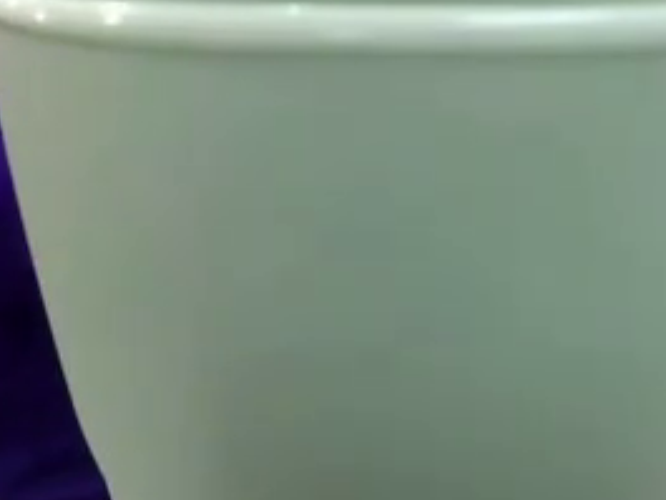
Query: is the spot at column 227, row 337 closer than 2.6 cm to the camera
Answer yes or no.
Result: no
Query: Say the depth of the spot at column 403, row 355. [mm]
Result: 60 mm
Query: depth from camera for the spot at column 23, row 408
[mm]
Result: 644 mm
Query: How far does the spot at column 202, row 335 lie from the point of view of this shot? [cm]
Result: 6.3 cm
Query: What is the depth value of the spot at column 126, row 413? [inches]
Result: 2.8 in
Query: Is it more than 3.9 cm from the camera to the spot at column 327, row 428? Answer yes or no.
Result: yes
